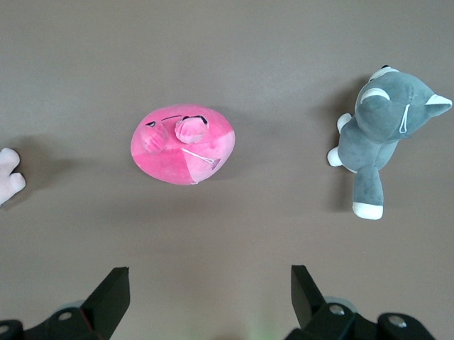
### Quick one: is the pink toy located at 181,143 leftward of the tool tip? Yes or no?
Yes

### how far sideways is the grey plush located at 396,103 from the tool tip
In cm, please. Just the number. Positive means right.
+27.5

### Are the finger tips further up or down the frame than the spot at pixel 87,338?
Up

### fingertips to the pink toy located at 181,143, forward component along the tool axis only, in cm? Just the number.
28.2

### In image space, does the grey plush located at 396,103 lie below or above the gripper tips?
Above

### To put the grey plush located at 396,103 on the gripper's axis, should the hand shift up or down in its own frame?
up

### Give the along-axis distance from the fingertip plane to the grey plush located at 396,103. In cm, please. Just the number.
27.7

